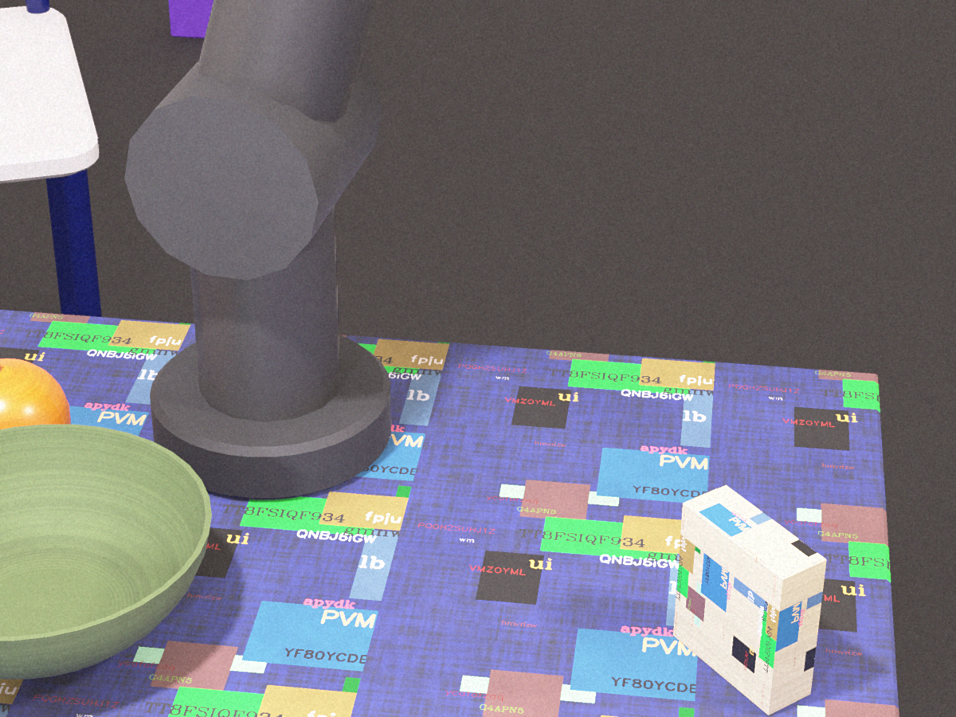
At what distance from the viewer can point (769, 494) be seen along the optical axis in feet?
3.787

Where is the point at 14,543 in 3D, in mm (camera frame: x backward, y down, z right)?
(-1095, 96, -241)

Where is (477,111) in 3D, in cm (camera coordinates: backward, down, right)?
(-339.0, -39.8, -0.1)

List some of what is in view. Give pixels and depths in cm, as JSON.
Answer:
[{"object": "box", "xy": [748, 598], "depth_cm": 98.5}]

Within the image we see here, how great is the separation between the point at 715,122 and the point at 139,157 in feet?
7.817

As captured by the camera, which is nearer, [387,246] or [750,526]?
[750,526]

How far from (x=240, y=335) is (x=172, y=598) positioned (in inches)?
6.99

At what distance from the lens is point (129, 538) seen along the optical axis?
1.091m

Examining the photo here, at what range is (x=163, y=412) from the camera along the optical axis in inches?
45.52

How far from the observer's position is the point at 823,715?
100.2cm

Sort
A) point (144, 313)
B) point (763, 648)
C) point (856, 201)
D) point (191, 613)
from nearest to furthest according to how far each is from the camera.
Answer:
point (763, 648) < point (191, 613) < point (144, 313) < point (856, 201)

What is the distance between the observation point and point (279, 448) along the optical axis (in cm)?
112.8

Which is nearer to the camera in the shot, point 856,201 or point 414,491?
point 414,491

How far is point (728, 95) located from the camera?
3445 millimetres

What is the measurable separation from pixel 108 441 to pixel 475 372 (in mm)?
251

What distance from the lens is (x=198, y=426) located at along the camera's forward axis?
114.4 cm

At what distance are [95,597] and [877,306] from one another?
196.2cm

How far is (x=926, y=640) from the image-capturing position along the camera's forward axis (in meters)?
2.272
